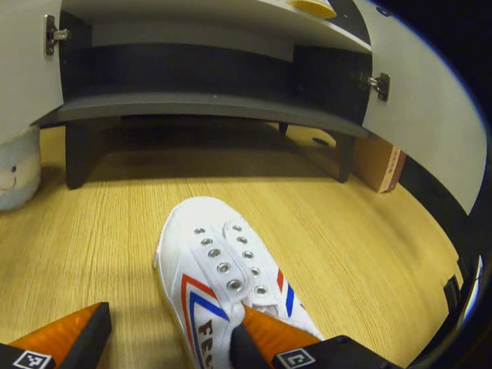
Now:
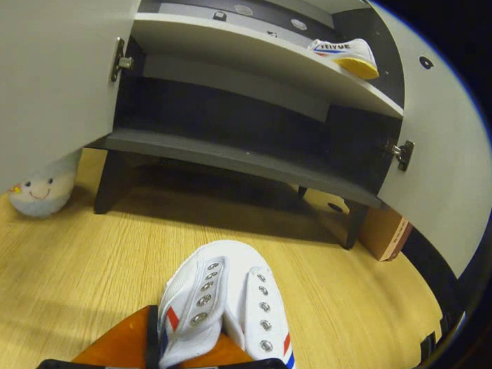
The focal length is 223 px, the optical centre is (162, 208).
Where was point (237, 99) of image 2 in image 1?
[193, 47]
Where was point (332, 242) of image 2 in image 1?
[325, 177]
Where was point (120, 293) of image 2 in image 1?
[108, 268]
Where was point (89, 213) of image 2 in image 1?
[63, 191]
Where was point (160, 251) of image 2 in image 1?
[143, 214]
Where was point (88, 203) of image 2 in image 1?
[61, 180]
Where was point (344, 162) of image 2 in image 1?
[321, 96]
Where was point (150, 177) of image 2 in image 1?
[120, 141]
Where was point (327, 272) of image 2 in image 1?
[327, 210]
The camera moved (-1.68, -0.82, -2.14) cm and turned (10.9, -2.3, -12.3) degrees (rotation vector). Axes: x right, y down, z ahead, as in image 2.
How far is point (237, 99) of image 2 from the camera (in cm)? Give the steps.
Same point in image 1: (193, 47)
Lens distortion: too large to triangulate
Depth by eye ≈ 43.8 cm
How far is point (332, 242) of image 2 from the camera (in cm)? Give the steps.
Same point in image 1: (325, 177)
Lens distortion: too large to triangulate
Depth by eye ≈ 34.1 cm
